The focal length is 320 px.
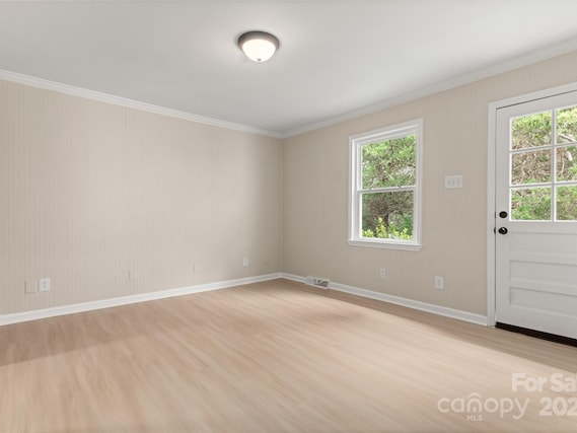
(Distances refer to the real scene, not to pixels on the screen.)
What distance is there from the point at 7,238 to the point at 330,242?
12.5 ft

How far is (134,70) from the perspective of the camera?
315 centimetres

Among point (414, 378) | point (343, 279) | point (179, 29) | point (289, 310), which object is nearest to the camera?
point (414, 378)

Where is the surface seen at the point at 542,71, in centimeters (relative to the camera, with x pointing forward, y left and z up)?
(280, -227, 130)

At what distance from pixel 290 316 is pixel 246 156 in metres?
2.81

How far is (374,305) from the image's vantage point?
12.5 ft

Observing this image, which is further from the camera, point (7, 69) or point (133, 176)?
point (133, 176)

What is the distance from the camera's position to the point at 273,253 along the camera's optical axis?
218 inches

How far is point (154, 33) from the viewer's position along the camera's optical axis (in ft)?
8.29

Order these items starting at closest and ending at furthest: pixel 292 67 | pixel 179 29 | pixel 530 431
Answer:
1. pixel 530 431
2. pixel 179 29
3. pixel 292 67

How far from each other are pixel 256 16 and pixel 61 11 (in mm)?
1368

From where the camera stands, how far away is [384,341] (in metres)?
2.72

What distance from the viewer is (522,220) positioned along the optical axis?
291 cm

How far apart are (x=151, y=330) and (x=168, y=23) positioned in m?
2.64

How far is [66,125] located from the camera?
140 inches

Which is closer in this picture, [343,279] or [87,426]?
[87,426]

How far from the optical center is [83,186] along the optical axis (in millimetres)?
3680

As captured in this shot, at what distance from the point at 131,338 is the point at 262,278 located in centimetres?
271

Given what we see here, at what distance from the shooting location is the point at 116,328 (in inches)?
121

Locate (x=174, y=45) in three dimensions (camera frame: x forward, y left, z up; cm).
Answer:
(269, 96, 145)

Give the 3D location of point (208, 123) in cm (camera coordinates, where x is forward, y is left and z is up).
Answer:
(473, 119, 139)

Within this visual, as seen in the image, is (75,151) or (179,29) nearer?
(179,29)

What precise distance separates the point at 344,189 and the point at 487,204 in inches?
75.4
